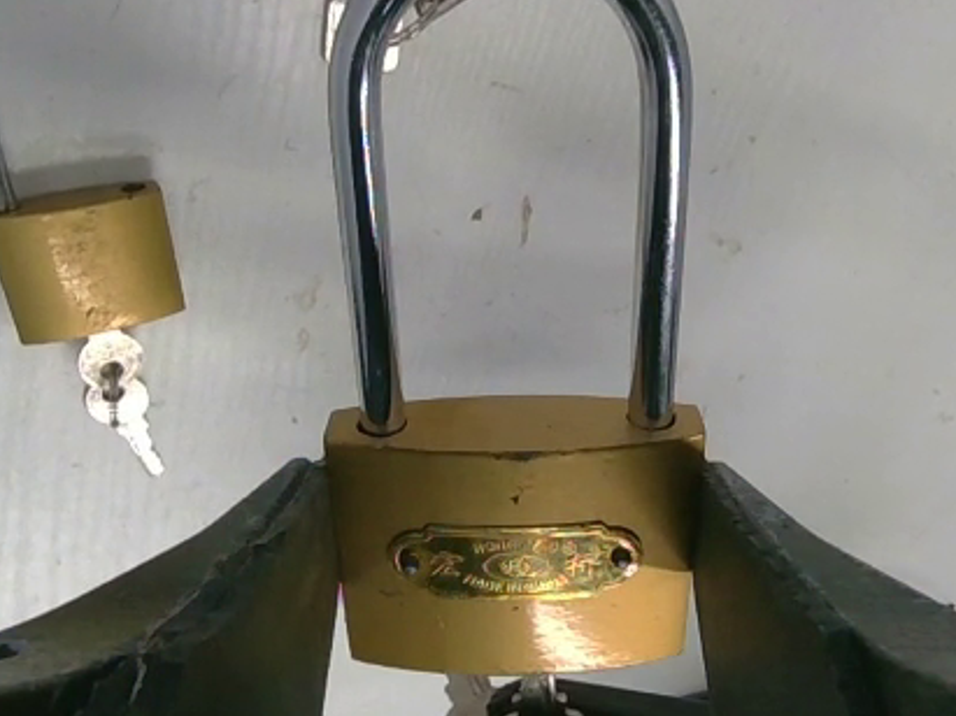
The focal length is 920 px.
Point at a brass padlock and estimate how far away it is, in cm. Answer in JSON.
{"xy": [510, 526], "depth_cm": 13.3}
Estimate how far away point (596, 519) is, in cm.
13.4
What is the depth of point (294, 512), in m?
0.113
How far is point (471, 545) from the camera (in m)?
0.134
